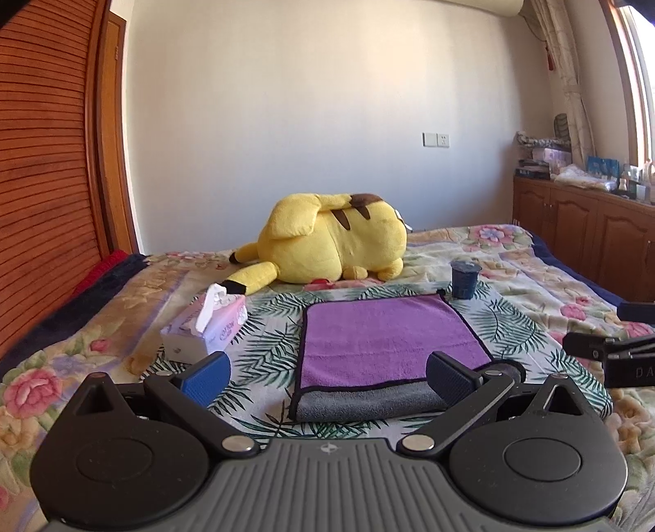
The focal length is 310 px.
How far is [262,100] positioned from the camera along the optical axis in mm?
1466

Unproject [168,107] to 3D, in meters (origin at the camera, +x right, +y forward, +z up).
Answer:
(-0.976, 1.418, 1.059)

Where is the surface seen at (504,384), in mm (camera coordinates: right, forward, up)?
(55, 82, -32)

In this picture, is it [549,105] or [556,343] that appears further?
[549,105]

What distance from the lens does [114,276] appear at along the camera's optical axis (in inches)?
27.58

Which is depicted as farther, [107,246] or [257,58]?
[257,58]

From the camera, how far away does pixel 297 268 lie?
0.721 m

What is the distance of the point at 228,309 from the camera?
1.582 ft

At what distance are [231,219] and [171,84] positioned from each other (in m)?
0.969

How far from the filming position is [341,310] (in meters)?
0.573

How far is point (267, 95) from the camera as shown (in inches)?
57.36

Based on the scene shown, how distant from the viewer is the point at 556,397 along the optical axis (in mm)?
75

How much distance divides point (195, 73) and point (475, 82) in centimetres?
170.9

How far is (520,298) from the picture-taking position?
618 mm

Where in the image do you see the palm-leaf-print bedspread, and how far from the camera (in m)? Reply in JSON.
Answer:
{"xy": [266, 352], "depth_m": 0.456}

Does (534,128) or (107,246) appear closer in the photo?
(107,246)

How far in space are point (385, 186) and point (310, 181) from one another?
43.4 cm

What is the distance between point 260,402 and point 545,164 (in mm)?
1897
